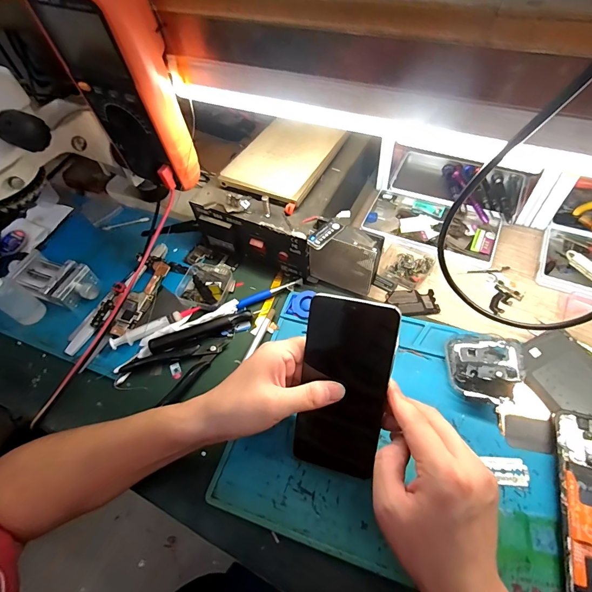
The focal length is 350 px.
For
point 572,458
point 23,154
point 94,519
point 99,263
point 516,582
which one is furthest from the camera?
point 94,519

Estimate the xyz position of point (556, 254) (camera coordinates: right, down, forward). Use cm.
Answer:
(33.7, -5.4, 45.1)

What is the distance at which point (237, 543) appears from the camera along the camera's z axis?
30.7 centimetres

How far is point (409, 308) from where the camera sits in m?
0.426

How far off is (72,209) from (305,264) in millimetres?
424

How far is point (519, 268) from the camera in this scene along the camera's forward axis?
17.74 inches

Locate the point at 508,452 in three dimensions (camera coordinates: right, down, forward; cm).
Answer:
(19.9, 14.7, 32.7)

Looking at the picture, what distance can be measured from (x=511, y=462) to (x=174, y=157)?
428 mm

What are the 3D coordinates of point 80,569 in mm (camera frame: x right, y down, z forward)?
(-570, 723, 919)

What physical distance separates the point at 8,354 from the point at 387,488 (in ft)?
1.523

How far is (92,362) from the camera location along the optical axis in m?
0.416

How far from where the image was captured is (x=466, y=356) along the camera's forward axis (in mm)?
370

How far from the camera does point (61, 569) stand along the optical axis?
90.6 cm

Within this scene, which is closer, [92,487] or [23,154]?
[92,487]

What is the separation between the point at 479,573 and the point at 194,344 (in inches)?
12.91

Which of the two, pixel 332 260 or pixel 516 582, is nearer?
pixel 516 582

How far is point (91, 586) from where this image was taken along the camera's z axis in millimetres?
910

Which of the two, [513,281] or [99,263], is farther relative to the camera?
[99,263]

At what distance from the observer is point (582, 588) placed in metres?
0.259

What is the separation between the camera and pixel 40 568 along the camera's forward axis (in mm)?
894

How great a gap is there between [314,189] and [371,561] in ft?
1.258

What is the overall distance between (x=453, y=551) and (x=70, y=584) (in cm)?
112.7

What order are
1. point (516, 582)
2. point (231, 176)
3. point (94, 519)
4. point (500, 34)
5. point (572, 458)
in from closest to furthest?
point (500, 34)
point (516, 582)
point (572, 458)
point (231, 176)
point (94, 519)
